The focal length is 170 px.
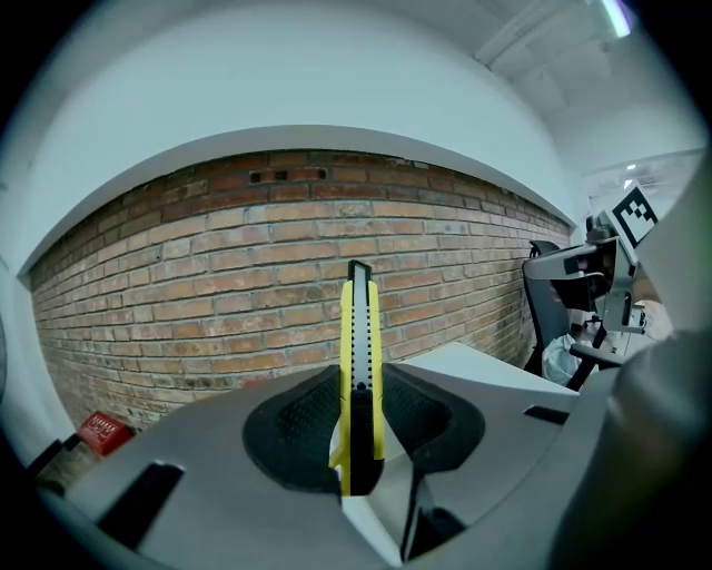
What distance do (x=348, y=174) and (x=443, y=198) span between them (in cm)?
36.3

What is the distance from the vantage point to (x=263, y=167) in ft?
1.27

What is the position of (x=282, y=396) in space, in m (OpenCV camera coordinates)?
(-0.030, 0.045, 0.057)

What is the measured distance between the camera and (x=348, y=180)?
1.504ft

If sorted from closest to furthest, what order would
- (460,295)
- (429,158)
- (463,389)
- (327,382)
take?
(463,389)
(327,382)
(429,158)
(460,295)

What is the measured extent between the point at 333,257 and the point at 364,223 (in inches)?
5.49

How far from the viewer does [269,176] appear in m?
0.40

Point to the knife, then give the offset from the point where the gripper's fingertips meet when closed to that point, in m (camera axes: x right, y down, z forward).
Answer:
(358,369), offset (-0.007, 0.000, -0.011)

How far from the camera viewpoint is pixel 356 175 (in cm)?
46.4

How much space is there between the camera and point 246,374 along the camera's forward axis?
1.308 feet

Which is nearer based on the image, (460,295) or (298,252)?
(298,252)

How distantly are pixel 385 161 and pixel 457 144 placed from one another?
250 mm

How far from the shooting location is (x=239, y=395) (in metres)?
0.05

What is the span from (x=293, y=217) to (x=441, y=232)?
494 mm

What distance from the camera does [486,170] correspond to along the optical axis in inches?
19.05

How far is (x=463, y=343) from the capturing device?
0.61 metres

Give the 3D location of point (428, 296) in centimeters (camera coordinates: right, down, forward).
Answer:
(24.7, 4.1, 54.9)

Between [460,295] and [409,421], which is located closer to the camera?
[409,421]
